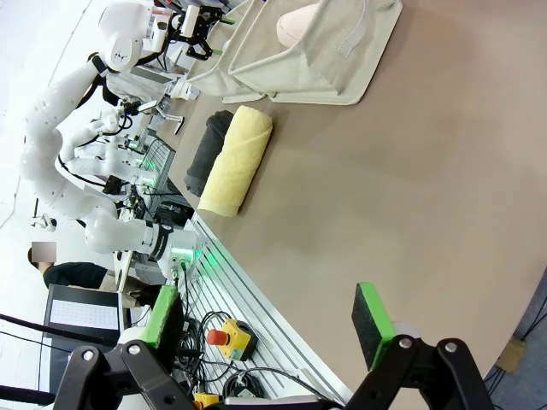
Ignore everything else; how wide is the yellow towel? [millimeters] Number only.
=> 80
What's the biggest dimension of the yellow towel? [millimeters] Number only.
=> 209
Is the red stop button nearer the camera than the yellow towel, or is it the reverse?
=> yellow towel
